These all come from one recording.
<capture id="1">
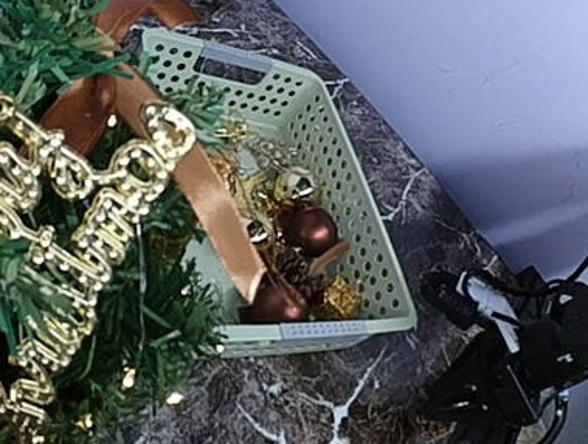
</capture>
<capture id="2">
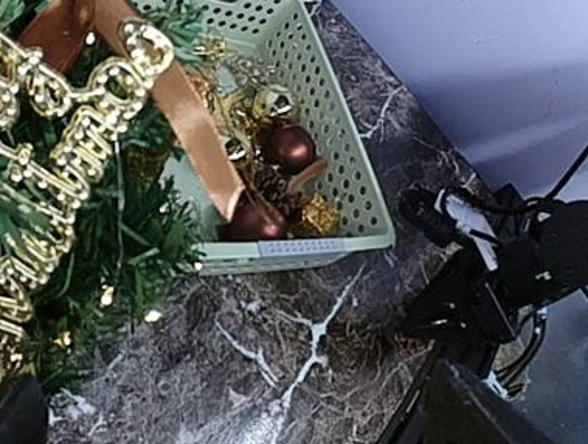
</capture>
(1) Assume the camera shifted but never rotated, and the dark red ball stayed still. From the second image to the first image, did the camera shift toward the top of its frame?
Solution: Yes.
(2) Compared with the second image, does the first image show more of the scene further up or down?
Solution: Up.
